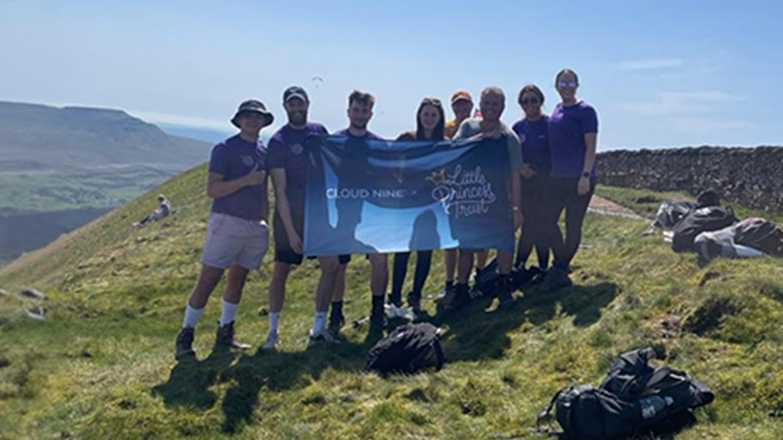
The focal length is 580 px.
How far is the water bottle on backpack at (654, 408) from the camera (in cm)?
546.9
